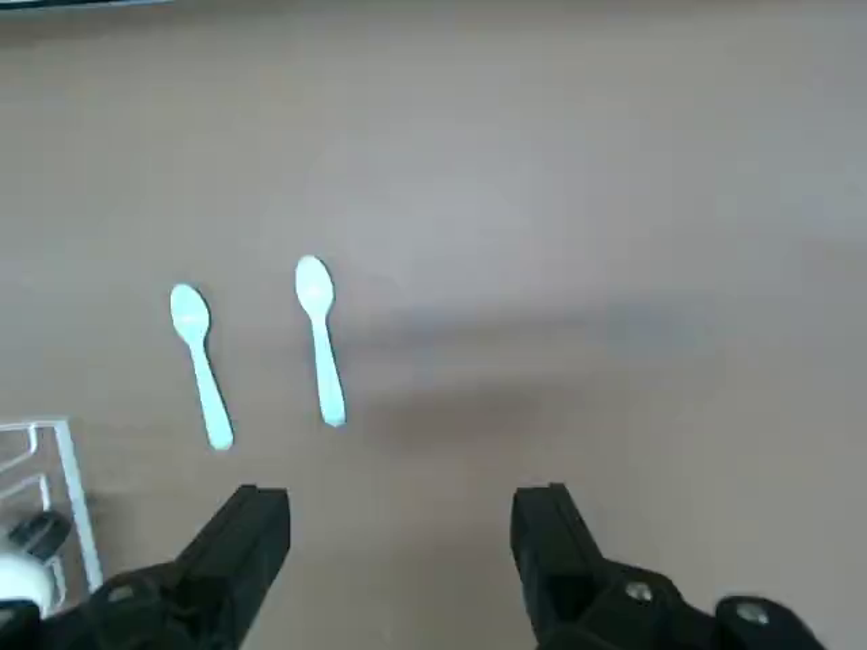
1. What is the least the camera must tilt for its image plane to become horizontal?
5 deg
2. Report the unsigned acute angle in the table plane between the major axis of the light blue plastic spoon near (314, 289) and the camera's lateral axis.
80 deg
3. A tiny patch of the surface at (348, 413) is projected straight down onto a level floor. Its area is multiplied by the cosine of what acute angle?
0 deg
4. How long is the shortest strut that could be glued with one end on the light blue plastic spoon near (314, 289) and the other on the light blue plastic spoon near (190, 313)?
8 cm
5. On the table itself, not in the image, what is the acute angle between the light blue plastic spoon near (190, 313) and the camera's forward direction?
12 deg
